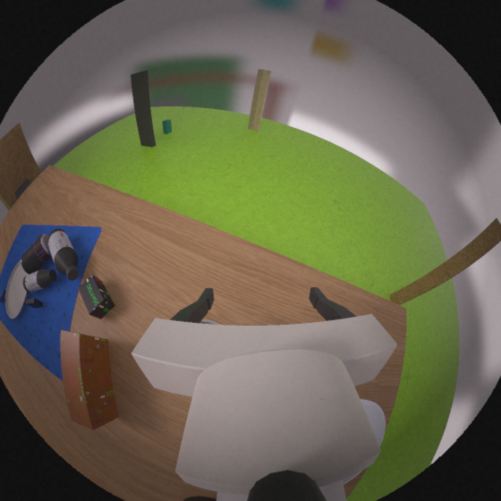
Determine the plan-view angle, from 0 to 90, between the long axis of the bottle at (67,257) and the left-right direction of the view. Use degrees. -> 31°.
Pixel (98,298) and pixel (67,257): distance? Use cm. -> 14.3 centimeters.
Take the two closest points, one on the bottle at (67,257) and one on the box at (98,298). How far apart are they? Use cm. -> 4.6 centimeters.
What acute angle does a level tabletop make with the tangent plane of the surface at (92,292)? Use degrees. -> 0°.
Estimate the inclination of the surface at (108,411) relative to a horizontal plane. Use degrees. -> 90°.
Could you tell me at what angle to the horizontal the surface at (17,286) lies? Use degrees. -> 0°.
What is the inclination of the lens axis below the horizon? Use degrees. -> 58°.
